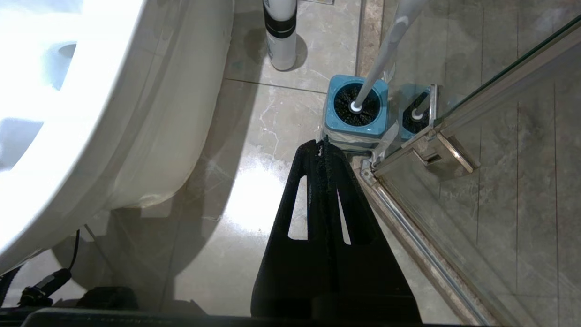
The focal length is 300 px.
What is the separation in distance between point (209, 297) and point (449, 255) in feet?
1.546

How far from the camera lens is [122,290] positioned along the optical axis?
0.558 meters

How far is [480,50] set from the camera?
27.6 cm

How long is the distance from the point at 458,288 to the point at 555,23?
1.698 feet

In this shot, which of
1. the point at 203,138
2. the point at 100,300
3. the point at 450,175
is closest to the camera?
the point at 450,175

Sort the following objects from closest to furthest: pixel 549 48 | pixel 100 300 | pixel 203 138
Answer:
pixel 549 48 < pixel 100 300 < pixel 203 138

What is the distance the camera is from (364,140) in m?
0.536

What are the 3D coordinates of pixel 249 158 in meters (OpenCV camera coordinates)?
(-0.093, -0.011, 0.678)

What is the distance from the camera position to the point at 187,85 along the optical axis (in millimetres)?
539

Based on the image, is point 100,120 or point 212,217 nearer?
point 100,120

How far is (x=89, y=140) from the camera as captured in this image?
10.27 inches

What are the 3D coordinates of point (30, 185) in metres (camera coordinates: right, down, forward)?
(-0.218, 0.018, 0.250)

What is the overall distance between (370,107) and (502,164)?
25.6 centimetres

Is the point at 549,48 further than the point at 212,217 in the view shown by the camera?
No

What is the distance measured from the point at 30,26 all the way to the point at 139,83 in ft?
0.971

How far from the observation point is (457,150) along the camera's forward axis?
330mm

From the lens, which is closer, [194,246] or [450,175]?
[450,175]

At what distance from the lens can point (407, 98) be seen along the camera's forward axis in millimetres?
438

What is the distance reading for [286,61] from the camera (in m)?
0.687

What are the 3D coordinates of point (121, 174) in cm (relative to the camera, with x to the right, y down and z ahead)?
(-20.8, 1.3, 36.7)

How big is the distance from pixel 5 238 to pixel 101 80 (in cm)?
15.0

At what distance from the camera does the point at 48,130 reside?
261mm

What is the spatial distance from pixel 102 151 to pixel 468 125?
351 mm
